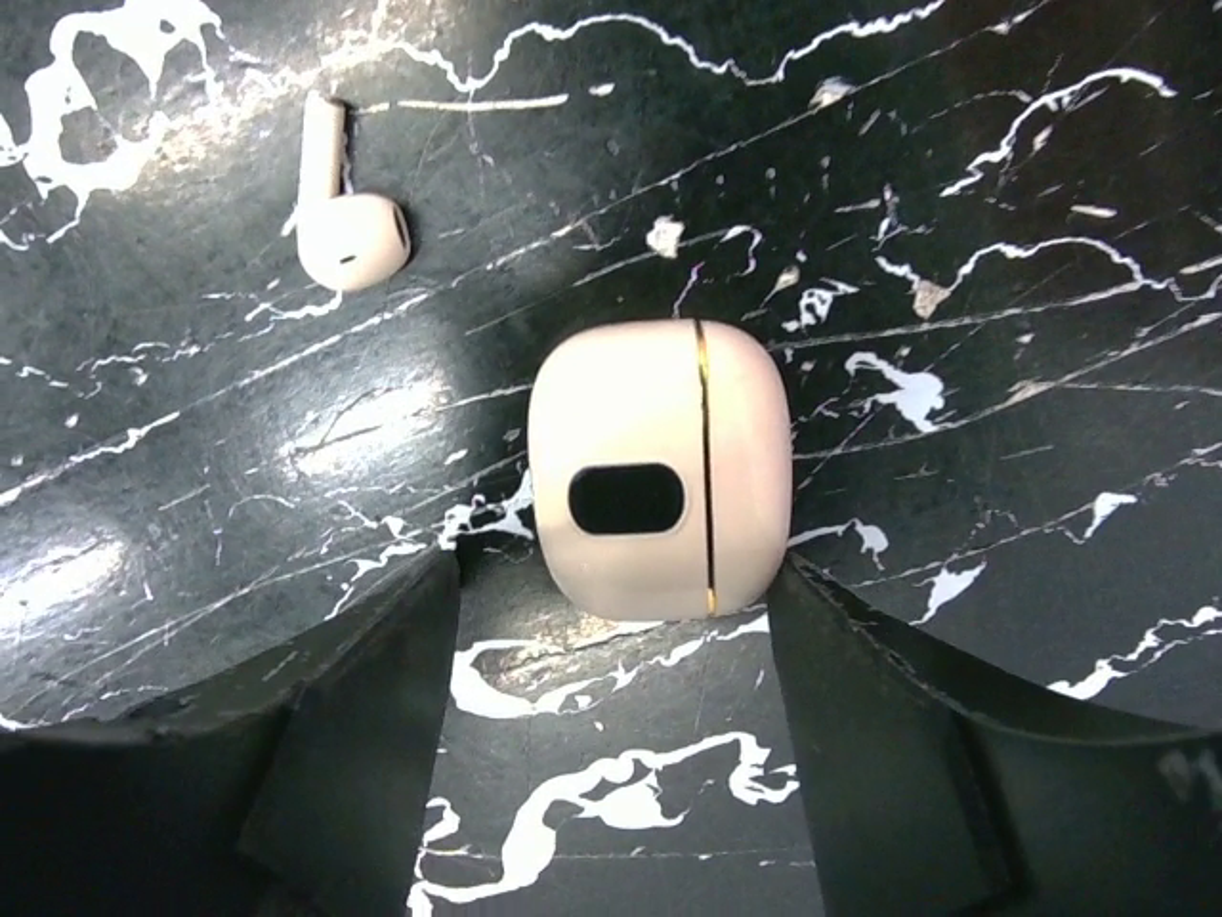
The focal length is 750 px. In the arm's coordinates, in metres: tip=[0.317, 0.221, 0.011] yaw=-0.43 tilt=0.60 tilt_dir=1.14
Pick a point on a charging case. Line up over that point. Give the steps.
Charging case: pixel (659, 419)
Where the gripper would land: (609, 564)
Error right in the picture ≈ 0.009 m
Error up in the picture ≈ 0.034 m
Picture right, in the arm's axes = (cos(yaw), sin(yaw)) = (cos(-0.43), sin(-0.43)) = (0.909, -0.417)
Picture up, in the arm's axes = (-sin(yaw), cos(yaw)) = (0.417, 0.909)
Move = error right * picture right + error up * picture up = 0.009 * (0.909, -0.417) + 0.034 * (0.417, 0.909) = (0.022, 0.027) m
Goal = tip + move = (0.317, 0.221) + (0.022, 0.027) = (0.339, 0.248) m
Length of the move = sqrt(0.022^2 + 0.027^2) = 0.035 m
Lined up already (within 0.02 m)? 0.035 >= 0.02, so no
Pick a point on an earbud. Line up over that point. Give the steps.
Earbud: pixel (354, 243)
Where the gripper would land: (609, 564)
Error right in the picture ≈ -0.041 m
Error up in the picture ≈ 0.061 m
Picture right, in the arm's axes = (cos(yaw), sin(yaw)) = (cos(-0.43), sin(-0.43)) = (0.909, -0.417)
Picture up, in the arm's axes = (-sin(yaw), cos(yaw)) = (0.417, 0.909)
Move = error right * picture right + error up * picture up = -0.041 * (0.909, -0.417) + 0.061 * (0.417, 0.909) = (-0.012, 0.073) m
Goal = tip + move = (0.317, 0.221) + (-0.012, 0.073) = (0.305, 0.294) m
Length of the move = sqrt((-0.012)^2 + 0.073^2) = 0.074 m
Lined up already (within 0.02 m)? 0.074 >= 0.02, so no
